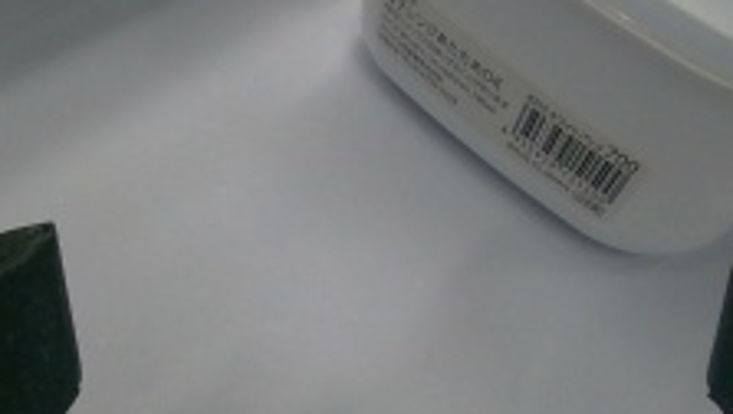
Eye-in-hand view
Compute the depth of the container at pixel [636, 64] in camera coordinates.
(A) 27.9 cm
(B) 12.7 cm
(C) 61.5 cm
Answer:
(B) 12.7 cm
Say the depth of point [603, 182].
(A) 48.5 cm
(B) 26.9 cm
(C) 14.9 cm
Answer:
(C) 14.9 cm
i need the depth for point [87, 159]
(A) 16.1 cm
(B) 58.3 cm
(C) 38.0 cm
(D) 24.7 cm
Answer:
(A) 16.1 cm
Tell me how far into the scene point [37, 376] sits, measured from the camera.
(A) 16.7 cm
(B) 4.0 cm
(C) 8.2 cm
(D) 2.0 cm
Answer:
(C) 8.2 cm
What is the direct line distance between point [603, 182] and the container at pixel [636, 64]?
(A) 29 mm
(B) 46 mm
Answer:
(A) 29 mm
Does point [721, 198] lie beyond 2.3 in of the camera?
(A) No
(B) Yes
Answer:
(B) Yes
